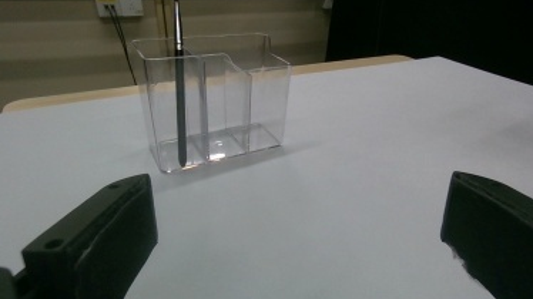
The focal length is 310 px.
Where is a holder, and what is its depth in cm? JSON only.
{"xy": [237, 76], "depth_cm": 25.7}
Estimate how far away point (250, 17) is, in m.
1.559
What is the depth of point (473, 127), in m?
0.396
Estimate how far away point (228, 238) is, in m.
0.220
